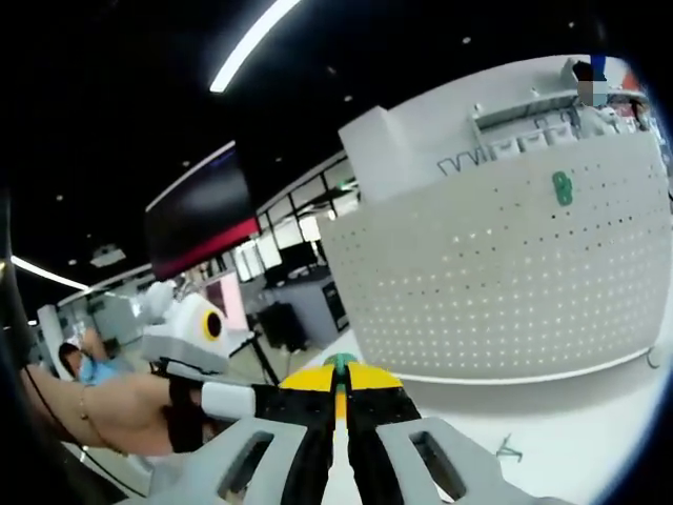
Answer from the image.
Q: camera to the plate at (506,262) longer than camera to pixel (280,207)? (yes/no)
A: No
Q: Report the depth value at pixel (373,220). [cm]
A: 37.5 centimetres
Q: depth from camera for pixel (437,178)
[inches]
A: 95.8 inches
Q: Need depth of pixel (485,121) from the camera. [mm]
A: 1522 millimetres
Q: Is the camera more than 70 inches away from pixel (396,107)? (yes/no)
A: Yes
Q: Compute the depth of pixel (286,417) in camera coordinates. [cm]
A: 5.8 centimetres
